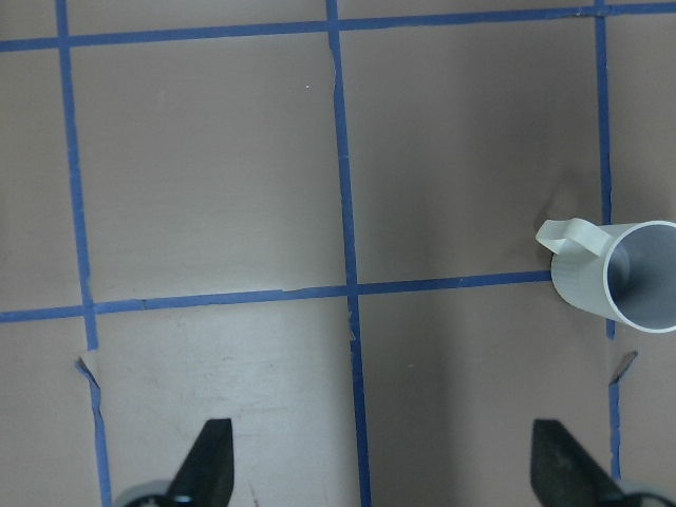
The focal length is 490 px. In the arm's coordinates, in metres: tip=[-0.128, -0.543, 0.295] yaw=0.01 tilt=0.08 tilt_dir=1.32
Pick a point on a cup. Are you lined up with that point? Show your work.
Cup: at (627, 290)
Spot straight below the gripper: (348, 309)
Offset right in the image: about 0.257 m
Offset up in the image: about 0.015 m
Image right, in the arm's axes = (cos(yaw), sin(yaw)) = (cos(0.01), sin(0.01)) = (1.000, 0.010)
Image up, in the arm's axes = (-sin(yaw), cos(yaw)) = (-0.010, 1.000)
Move = offset right * image right + offset up * image up = 0.257 * (1.000, 0.010) + 0.015 * (-0.010, 1.000) = (0.257, 0.018) m
Target = tip + move = (-0.128, -0.543) + (0.257, 0.018) = (0.129, -0.525) m
Length of the move = sqrt(0.257^2 + 0.018^2) = 0.258 m
Lined up (within 0.02 m)? 0.258 >= 0.02, so no
